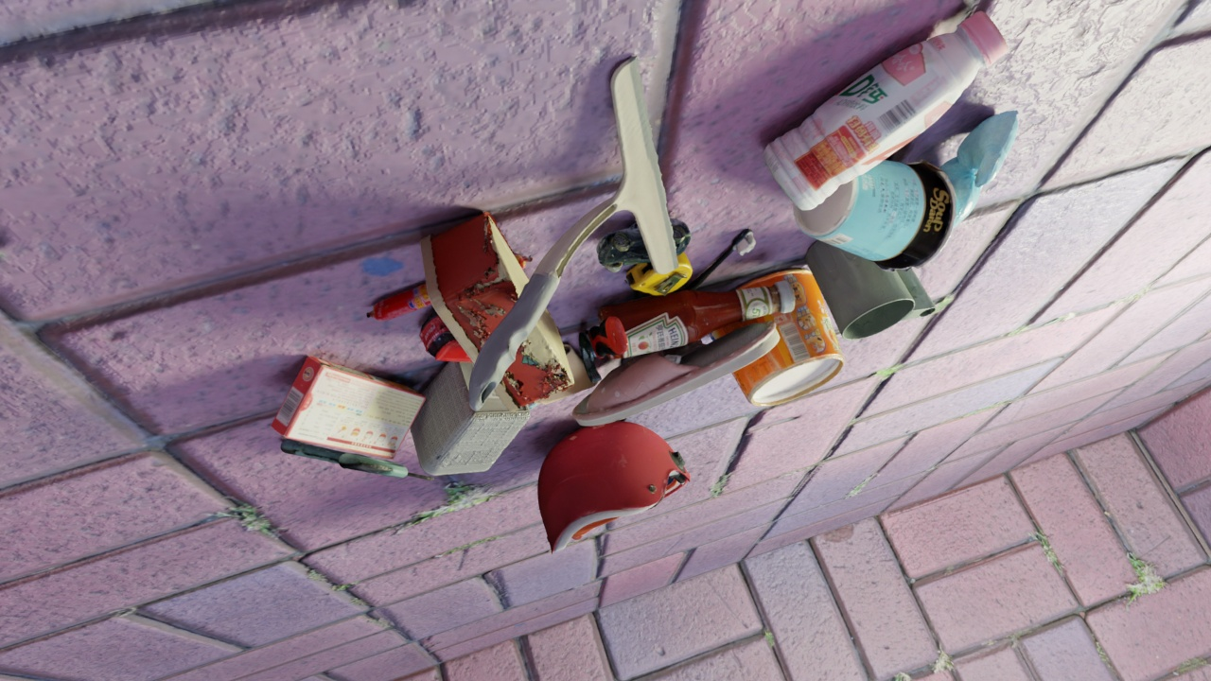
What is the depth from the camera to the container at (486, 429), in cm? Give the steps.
Edges: (502, 386), (431, 475)
Real span across the line of sight ≈ 12.4 cm
Span in pixels = √((502 − 431)² + (475 − 386)²) = 114 px
Focal length ≈ 870 px
Distance = focal length × real span ÷ span in pixels = 870 × 12.4 ÷ 114 = 94.6 cm
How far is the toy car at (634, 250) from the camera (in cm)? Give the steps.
Edges: (597, 256), (689, 231)
Real span across the line of sight ≈ 8.8 cm
Span in pixels = √((689 − 597)² + (256 − 231)²) = 95 px
Distance = focal length × real span ÷ span in pixels = 870 × 8.8 ÷ 95 = 80.6 cm
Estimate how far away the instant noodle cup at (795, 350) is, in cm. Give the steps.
Edges: (786, 269), (786, 403)
Real span across the line of sight ≈ 15.8 cm
Span in pixels = 403 − 269 = 134 px
Distance = focal length × real span ÷ span in pixels = 870 × 15.8 ÷ 134 = 102.6 cm
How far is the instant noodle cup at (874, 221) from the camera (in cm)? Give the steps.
Edges: (794, 215), (955, 215)
Real span across the line of sight ≈ 15.0 cm
Span in pixels = 955 − 794 = 161 px
Distance = focal length × real span ÷ span in pixels = 870 × 15.0 ÷ 161 = 81.1 cm
